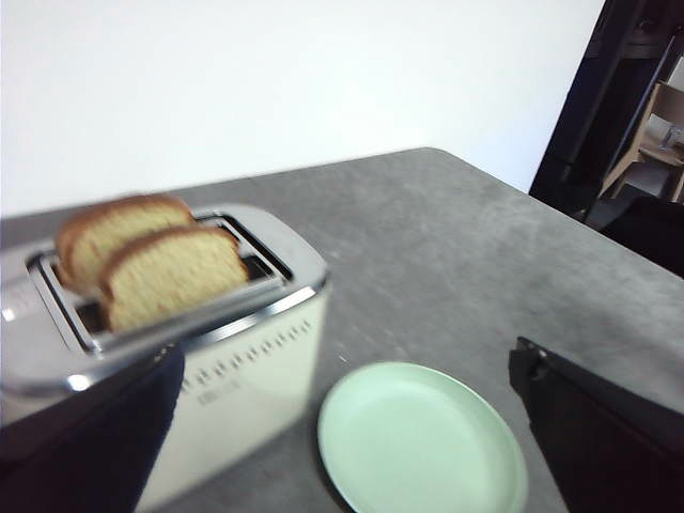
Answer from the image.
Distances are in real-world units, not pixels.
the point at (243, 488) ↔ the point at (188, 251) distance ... 8.8 in
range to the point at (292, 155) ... 37.6 in
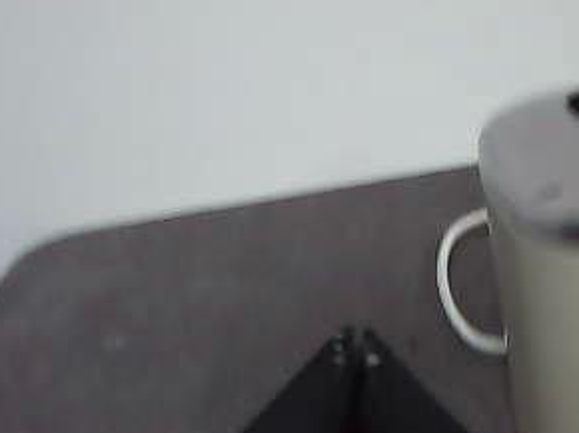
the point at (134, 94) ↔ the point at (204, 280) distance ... 7.1 in
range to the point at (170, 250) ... 29.1 in
